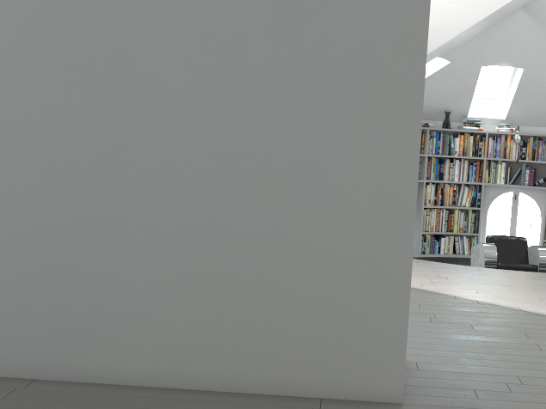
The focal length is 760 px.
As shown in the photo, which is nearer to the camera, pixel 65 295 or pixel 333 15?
pixel 333 15

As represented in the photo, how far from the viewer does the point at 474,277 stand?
6.59m

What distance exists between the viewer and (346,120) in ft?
10.8

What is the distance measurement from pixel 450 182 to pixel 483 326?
6.57 metres

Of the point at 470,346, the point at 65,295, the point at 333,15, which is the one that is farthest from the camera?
the point at 470,346

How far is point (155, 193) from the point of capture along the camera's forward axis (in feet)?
11.2

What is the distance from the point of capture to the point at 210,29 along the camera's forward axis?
3313 mm

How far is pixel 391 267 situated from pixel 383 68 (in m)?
0.87

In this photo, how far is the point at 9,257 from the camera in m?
3.50

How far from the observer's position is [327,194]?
332 cm

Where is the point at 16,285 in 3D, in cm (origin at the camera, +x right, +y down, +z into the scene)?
(-114, 36, 351)

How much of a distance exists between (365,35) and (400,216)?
79cm

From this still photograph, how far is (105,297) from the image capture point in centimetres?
347

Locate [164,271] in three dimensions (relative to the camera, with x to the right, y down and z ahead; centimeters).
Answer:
(-48, 30, 343)

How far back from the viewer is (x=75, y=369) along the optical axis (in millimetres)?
3519

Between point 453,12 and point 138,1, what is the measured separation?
176 inches

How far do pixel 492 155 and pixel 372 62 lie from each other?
8412mm

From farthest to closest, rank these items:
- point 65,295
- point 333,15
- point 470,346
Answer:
point 470,346 > point 65,295 > point 333,15

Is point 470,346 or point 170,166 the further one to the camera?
point 470,346

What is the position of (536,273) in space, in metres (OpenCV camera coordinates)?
(2.46, 0.64, 6.92)

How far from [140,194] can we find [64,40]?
74 cm

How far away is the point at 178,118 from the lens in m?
3.36
